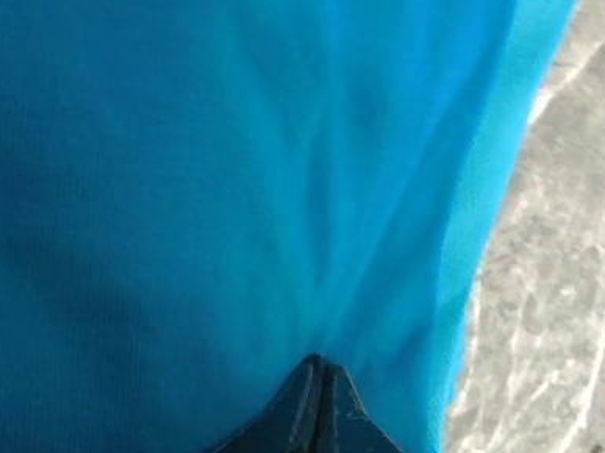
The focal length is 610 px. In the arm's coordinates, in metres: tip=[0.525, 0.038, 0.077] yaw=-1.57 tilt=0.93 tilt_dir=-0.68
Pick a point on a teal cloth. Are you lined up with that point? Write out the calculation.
Teal cloth: at (169, 161)
Where the gripper would land if lowered straight down: (261, 351)
Offset right in the image ≈ -0.023 m
Offset up in the image ≈ 0.051 m
Image right, in the arm's axes = (cos(yaw), sin(yaw)) = (cos(-1.57), sin(-1.57)) = (0.001, -1.000)
Image up, in the arm's axes = (-sin(yaw), cos(yaw)) = (1.000, 0.001)
Move = offset right * image right + offset up * image up = -0.023 * (0.001, -1.000) + 0.051 * (1.000, 0.001) = (0.051, 0.023) m
New position = tip + move = (0.525, 0.038) + (0.051, 0.023) = (0.576, 0.061) m
Distance to move = sqrt(0.051^2 + 0.023^2) = 0.056 m
Lined up (within 0.02 m)? 0.056 >= 0.02, so no
